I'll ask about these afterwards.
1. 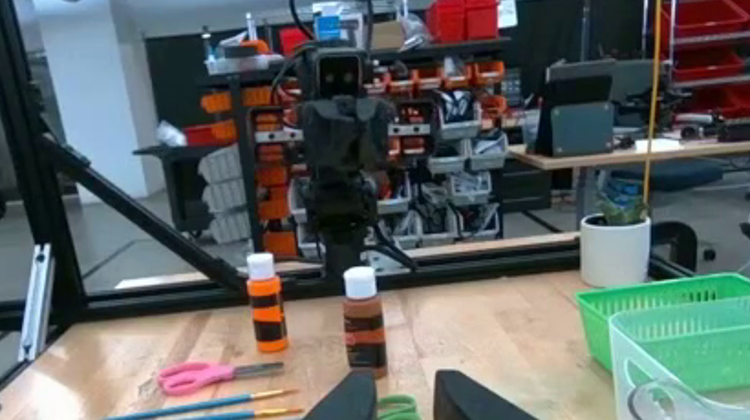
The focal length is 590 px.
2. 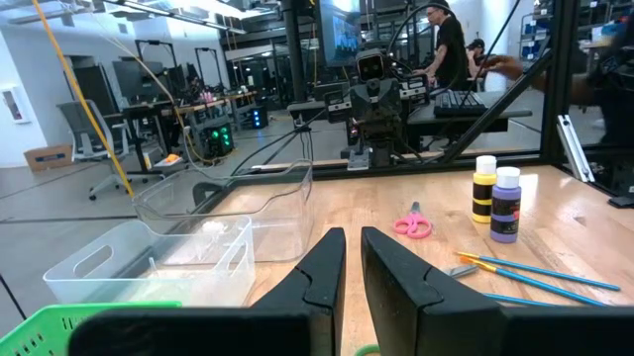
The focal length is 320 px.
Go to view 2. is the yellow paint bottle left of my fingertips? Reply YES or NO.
NO
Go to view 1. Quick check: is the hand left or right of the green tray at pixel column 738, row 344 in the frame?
left
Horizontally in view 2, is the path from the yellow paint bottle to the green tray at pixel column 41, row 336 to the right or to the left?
left
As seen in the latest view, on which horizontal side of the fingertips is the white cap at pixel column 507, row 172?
right
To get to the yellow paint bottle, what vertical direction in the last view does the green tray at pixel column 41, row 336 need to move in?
up
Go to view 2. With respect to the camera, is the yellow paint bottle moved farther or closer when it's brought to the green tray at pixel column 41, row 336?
closer
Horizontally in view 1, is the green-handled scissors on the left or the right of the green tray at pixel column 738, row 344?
left
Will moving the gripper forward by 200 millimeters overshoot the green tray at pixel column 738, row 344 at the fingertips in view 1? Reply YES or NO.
NO
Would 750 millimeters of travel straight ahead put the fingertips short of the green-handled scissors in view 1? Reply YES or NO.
NO
